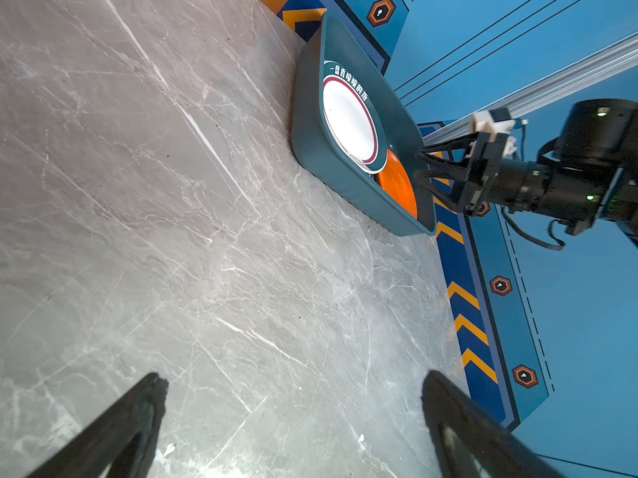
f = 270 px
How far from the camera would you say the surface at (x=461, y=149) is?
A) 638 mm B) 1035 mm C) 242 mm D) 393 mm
D
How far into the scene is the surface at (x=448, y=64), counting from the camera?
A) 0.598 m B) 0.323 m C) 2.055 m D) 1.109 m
A
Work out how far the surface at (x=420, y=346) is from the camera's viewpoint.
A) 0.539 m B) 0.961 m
A
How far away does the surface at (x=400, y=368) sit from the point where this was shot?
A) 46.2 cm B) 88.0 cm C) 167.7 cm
A
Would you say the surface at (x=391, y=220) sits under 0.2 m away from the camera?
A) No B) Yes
A
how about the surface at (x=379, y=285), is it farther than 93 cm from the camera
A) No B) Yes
A
